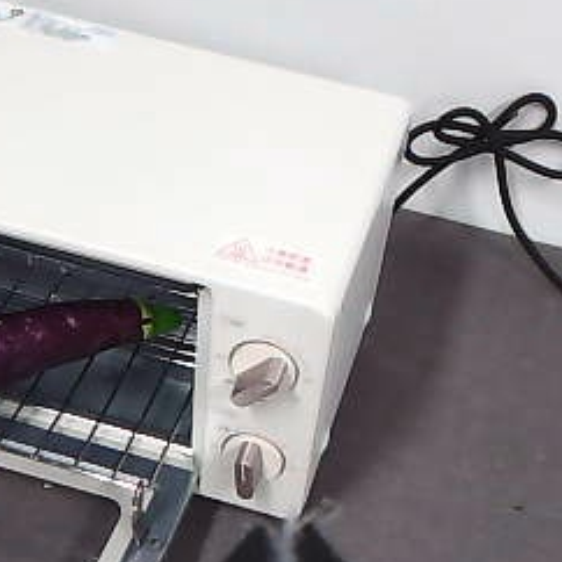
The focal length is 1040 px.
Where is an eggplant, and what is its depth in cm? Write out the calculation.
Position in the image: (17, 356)
Edges: (19, 309), (37, 371)
Apparent span = sqrt((37 - 19)^2 + (371 - 309)^2) = 65 px
True span: about 3.7 cm
Distance = focal length * true span / apparent span = 1040 * 3.7 / 65 = 59.2 cm
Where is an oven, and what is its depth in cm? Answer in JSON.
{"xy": [61, 121], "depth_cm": 59.7}
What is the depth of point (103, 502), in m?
0.66
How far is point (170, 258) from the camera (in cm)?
52.0
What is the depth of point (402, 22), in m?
0.80
